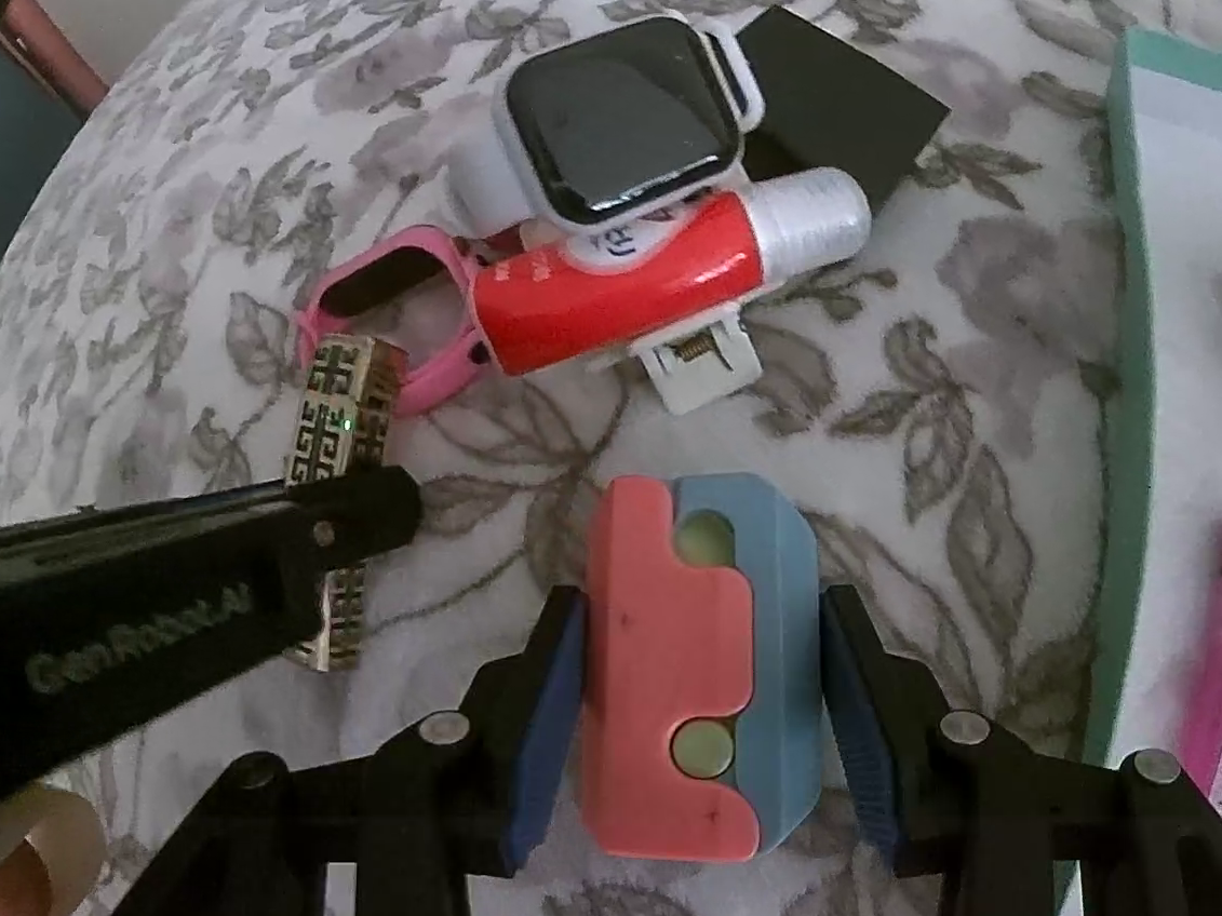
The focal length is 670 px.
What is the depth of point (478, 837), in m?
0.06
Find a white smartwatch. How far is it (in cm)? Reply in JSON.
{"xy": [620, 122], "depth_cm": 10.0}
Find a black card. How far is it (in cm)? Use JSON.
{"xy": [836, 106], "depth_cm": 13.0}
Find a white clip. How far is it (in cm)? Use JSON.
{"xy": [701, 360], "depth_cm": 14.7}
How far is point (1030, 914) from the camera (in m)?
0.04
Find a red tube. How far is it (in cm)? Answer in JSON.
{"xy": [653, 279], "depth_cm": 11.2}
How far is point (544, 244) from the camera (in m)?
0.11
